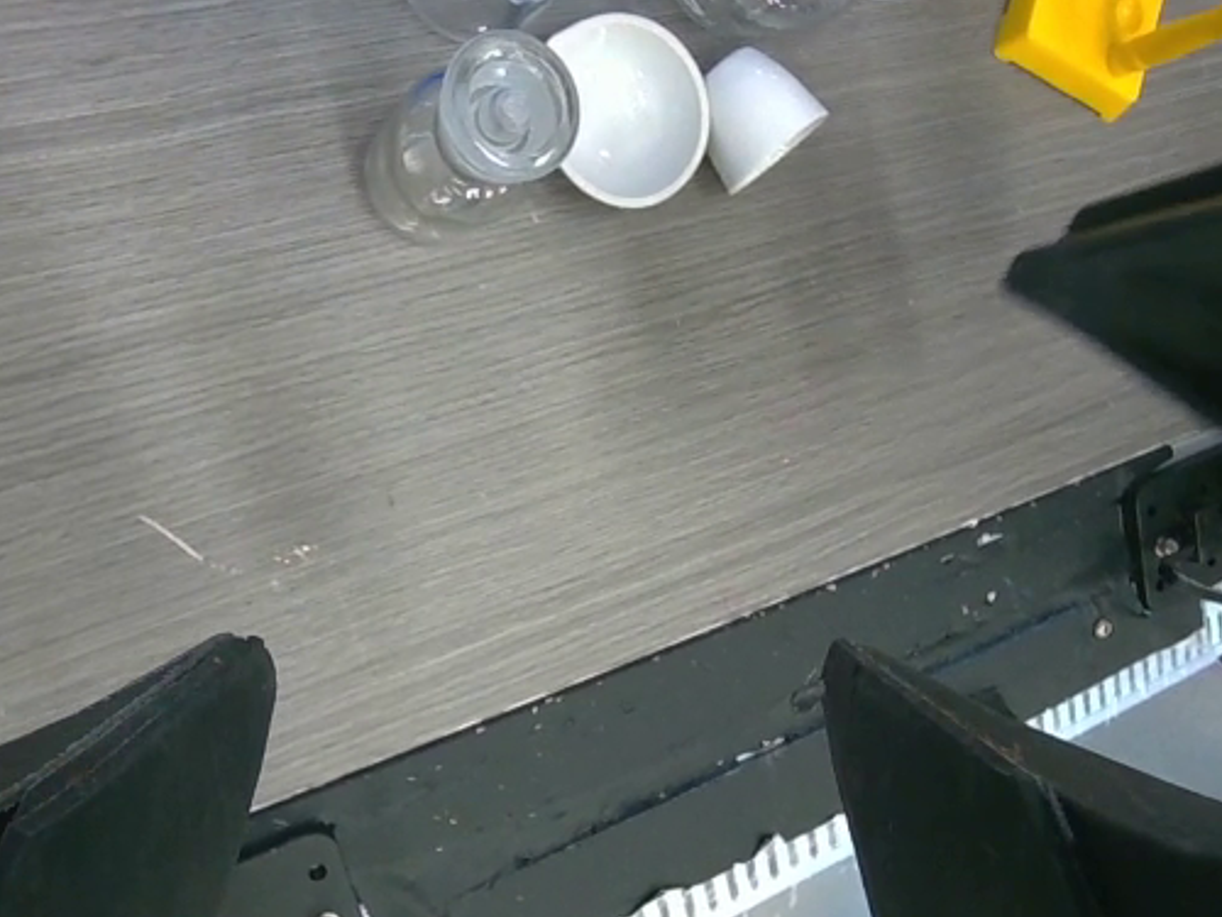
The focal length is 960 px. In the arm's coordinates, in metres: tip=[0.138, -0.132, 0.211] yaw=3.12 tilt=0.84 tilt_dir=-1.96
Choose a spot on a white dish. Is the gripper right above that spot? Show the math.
White dish: pixel (639, 150)
Going straight down, the gripper lands at: (332, 527)
Gap right in the picture ≈ 0.107 m
Gap up in the picture ≈ 0.133 m
Picture right, in the arm's axes = (cos(yaw), sin(yaw)) = (cos(3.12), sin(3.12)) = (-1.000, 0.022)
Picture up, in the arm's axes = (-sin(yaw), cos(yaw)) = (-0.022, -1.000)
Move = gap right × picture right + gap up × picture up = 0.107 × (-1.000, 0.022) + 0.133 × (-0.022, -1.000) = (-0.110, -0.131) m
Goal = tip + move = (0.138, -0.132) + (-0.110, -0.131) = (0.028, -0.263) m
Distance to move = √((-0.110)² + (-0.131)²) = 0.171 m
Lined up (within 0.02 m)? 0.171 ≥ 0.02, so no
